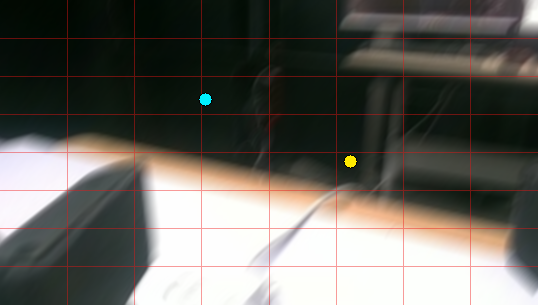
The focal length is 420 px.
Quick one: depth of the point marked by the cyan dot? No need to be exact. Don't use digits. six feet
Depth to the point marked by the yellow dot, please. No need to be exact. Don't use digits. seven feet
